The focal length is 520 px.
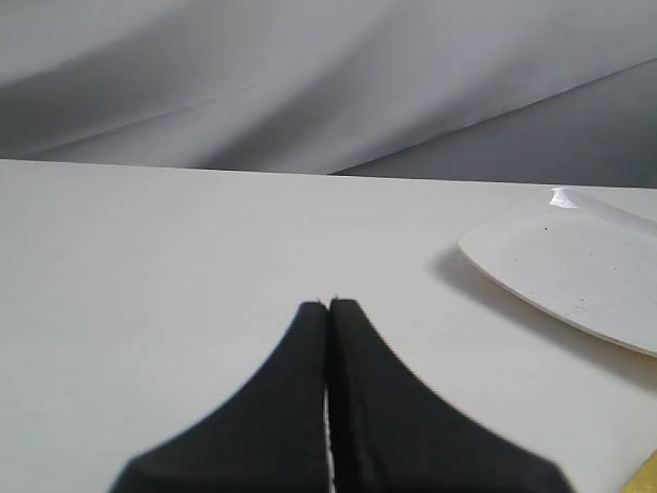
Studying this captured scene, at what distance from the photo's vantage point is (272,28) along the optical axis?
27.45 inches

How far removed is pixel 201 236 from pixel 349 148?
0.372m

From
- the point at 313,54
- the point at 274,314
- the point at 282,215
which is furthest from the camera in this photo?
the point at 313,54

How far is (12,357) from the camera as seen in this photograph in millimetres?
345

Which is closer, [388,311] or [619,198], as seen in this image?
[388,311]

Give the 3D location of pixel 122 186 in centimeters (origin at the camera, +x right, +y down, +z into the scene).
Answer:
(-22.6, -6.6, 57.0)

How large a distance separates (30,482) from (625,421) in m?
0.339

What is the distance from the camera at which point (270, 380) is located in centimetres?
8.2

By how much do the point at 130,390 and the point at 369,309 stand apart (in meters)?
0.179

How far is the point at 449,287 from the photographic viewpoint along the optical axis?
43.9cm

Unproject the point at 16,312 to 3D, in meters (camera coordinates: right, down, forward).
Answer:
(-0.227, 0.047, 0.385)

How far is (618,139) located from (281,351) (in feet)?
2.786

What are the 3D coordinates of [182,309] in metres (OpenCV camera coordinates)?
(-0.110, 0.047, 0.397)

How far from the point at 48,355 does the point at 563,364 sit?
0.347 meters

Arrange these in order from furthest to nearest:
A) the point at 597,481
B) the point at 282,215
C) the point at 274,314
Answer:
the point at 282,215 → the point at 274,314 → the point at 597,481

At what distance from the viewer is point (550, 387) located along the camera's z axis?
1.152 ft

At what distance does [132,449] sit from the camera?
0.293m

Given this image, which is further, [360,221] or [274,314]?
[360,221]

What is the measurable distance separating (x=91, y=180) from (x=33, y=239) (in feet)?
0.413

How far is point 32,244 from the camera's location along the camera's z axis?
464 millimetres

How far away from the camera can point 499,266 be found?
46.7cm

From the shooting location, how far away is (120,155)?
78.5 cm

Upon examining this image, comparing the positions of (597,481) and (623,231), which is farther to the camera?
(623,231)
